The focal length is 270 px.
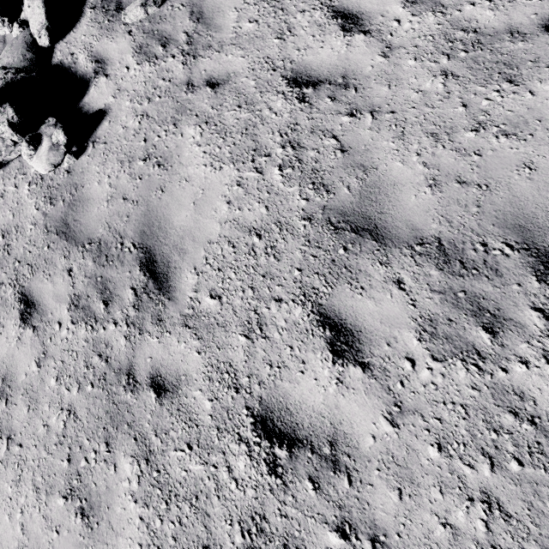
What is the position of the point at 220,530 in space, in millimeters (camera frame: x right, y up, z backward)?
(-489, -2297, -2463)

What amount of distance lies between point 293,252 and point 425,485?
228 centimetres

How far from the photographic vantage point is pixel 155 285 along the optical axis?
3.38 m

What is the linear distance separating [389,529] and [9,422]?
430 cm

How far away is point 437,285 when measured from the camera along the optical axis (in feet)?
8.35

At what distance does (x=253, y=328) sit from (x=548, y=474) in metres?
2.54

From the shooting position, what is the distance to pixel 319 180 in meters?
3.16

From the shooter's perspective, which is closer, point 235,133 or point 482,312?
point 482,312

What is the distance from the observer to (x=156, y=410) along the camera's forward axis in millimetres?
2938

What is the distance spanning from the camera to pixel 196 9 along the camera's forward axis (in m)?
4.47

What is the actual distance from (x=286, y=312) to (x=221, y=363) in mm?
867

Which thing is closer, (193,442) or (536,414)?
(536,414)

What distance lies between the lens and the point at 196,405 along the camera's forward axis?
2.83 metres

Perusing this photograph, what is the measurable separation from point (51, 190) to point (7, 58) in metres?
3.06

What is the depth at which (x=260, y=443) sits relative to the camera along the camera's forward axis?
8.39ft

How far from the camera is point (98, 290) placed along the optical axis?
3.55m

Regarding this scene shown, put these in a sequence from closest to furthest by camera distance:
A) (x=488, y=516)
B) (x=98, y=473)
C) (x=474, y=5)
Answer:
(x=488, y=516) < (x=98, y=473) < (x=474, y=5)

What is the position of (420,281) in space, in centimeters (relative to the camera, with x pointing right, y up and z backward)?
(138, -7, -259)

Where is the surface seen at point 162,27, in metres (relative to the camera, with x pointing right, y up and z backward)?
(-1.86, 4.09, -4.55)

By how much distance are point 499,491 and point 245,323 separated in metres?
2.42

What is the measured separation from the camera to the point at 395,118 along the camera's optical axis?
10.4 feet

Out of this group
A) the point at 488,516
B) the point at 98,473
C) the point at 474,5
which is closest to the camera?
the point at 488,516

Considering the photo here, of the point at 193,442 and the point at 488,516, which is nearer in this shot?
the point at 488,516
